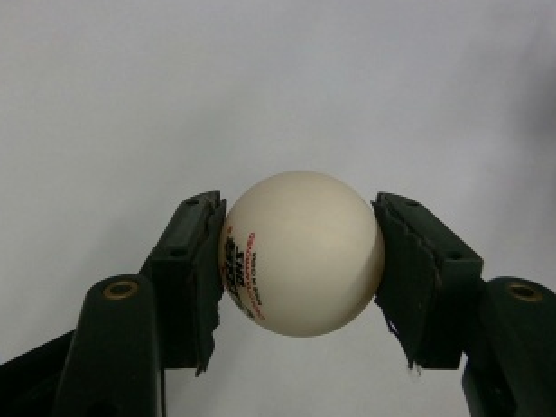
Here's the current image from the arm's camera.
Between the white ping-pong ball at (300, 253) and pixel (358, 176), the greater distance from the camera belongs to pixel (358, 176).
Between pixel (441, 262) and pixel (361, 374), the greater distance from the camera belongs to pixel (361, 374).
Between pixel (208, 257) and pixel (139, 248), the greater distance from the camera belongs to pixel (139, 248).
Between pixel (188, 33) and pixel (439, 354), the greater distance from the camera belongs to pixel (188, 33).
